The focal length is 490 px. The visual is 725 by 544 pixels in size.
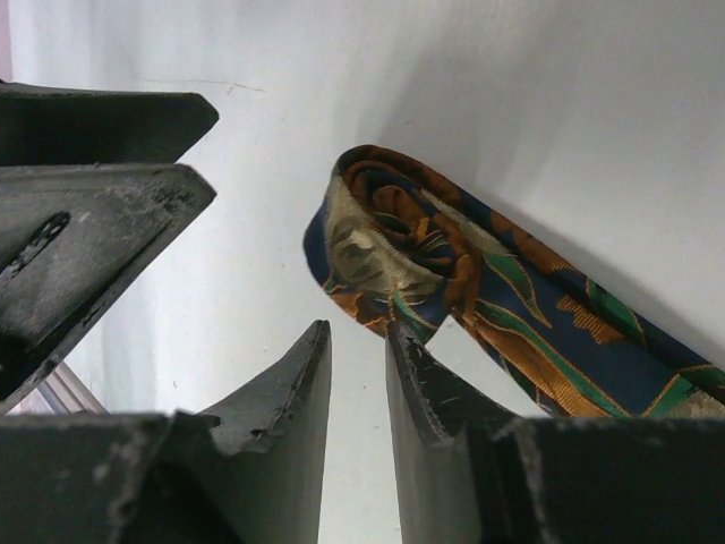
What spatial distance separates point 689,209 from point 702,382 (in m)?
0.050

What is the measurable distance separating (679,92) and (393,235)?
0.295 ft

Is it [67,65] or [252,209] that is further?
[67,65]

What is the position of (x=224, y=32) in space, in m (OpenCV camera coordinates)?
(-0.074, -0.129, 0.261)

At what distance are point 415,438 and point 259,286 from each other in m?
0.203

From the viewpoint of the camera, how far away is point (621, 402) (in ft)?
0.473

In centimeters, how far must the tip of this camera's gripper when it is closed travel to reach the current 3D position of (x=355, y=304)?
1.1

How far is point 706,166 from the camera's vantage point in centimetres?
13.5

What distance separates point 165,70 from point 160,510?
320 millimetres

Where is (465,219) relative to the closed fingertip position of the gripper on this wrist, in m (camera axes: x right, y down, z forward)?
(0.037, -0.036, 0.017)

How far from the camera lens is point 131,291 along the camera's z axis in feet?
1.253

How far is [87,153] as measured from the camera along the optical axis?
0.191 metres

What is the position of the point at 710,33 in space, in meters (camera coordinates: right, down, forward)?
(0.094, -0.064, 0.130)

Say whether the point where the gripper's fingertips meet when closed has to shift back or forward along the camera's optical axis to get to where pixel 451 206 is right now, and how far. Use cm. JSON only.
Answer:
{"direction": "forward", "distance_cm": 2.4}

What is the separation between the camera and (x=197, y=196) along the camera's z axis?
0.428 ft

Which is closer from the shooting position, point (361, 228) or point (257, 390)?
point (257, 390)

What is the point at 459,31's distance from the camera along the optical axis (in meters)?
0.176

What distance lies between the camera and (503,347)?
6.69 inches

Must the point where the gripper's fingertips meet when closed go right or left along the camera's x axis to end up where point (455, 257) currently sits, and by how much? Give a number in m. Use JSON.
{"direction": "right", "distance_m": 0.031}

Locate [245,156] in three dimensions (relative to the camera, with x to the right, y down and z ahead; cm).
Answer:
(-6.4, -6.3, 26.6)

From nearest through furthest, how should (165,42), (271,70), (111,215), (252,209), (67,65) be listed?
(111,215), (271,70), (252,209), (165,42), (67,65)

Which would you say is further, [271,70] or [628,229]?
[271,70]

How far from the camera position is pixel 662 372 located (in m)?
0.142

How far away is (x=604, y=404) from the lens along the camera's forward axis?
14.8 cm

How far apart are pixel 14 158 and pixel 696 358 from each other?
0.245m

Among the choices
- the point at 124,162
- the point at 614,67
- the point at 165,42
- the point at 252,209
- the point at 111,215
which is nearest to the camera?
the point at 111,215

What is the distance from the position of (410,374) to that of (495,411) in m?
0.022
